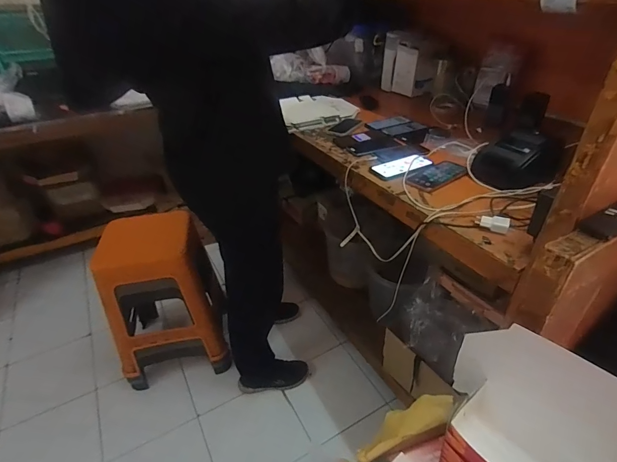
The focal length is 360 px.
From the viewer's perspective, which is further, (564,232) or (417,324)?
(417,324)

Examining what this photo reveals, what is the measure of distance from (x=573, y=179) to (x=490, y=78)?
0.86m

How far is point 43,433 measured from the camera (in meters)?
1.17

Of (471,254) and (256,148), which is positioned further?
(256,148)

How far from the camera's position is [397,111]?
159.3 cm

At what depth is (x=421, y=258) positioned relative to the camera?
1197 millimetres

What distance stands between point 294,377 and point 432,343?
20.72 inches

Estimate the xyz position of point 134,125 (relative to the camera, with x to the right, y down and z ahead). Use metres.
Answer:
(-0.896, -0.544, 1.887)

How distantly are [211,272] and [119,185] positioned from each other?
106.3 centimetres

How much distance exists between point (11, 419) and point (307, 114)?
1.49 meters

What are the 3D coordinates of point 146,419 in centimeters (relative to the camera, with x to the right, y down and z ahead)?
(-61.3, 71.6, 133.3)

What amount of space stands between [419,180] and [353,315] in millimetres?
646

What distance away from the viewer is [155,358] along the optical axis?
125.4 centimetres

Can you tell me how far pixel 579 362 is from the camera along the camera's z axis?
0.47m

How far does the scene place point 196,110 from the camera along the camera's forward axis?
29.98 inches

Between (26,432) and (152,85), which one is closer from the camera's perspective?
(152,85)

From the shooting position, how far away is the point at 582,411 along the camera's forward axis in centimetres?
47.7

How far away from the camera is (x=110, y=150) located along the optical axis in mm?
1894

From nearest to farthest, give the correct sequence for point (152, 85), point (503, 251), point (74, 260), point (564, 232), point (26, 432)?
point (564, 232)
point (503, 251)
point (152, 85)
point (26, 432)
point (74, 260)

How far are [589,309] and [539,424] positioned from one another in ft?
0.73

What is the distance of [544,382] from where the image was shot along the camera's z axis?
51.1 centimetres

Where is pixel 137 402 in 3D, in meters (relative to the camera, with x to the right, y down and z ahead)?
(-0.642, 0.647, 1.327)

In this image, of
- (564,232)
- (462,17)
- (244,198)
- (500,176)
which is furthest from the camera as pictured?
(462,17)
